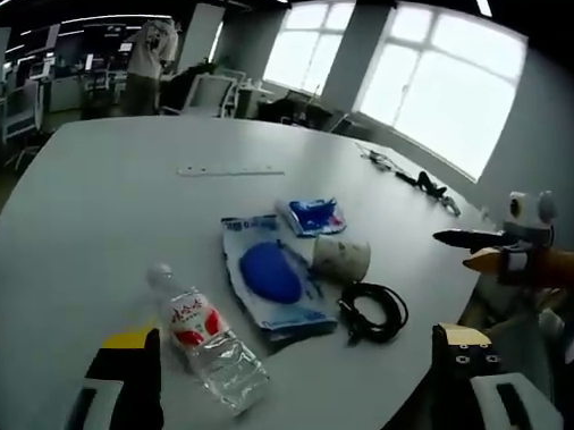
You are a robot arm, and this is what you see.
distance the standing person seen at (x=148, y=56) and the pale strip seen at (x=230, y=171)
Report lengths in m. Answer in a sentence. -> They're about 2.328 m apart.
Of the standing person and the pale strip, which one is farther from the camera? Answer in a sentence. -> That would be the standing person.
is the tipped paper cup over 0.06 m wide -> yes
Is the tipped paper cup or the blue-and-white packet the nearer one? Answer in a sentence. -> It's the tipped paper cup.
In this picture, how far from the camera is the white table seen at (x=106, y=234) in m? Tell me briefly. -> Roughly 0.289 m from the viewpoint.
